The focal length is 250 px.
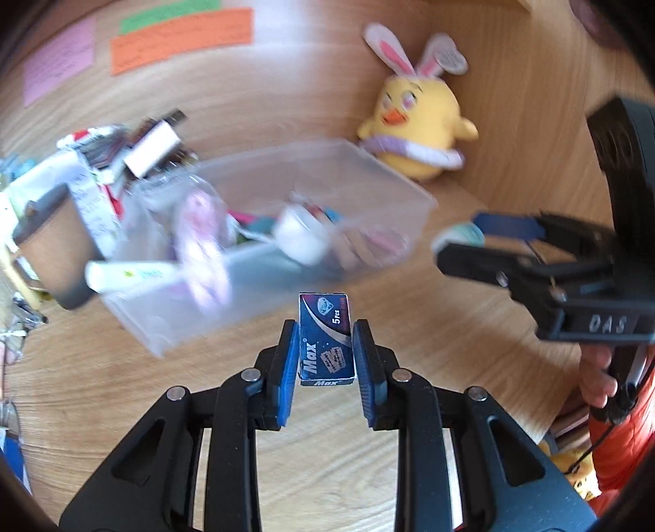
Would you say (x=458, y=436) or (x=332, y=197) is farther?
(x=332, y=197)

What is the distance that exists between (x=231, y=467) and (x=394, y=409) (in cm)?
5.1

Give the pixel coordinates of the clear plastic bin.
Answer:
(409, 192)

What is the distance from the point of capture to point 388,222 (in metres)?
0.19

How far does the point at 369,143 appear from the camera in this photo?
0.35 metres

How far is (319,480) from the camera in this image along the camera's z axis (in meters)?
0.11

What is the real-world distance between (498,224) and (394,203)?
11.6cm

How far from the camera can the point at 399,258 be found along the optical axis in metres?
0.24

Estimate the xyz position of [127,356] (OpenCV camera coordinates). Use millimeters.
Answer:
(-168, 78, 152)

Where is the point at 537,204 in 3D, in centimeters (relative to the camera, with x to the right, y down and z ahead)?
(31.0, -8.8, 26.6)

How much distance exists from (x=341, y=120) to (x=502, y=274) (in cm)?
40.1

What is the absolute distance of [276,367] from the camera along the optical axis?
83 mm

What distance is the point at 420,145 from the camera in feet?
0.98

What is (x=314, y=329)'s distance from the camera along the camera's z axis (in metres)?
0.12

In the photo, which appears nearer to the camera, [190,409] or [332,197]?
[190,409]

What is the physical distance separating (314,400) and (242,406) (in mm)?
104

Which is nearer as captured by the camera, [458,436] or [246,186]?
[458,436]

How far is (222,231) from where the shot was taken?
170 millimetres
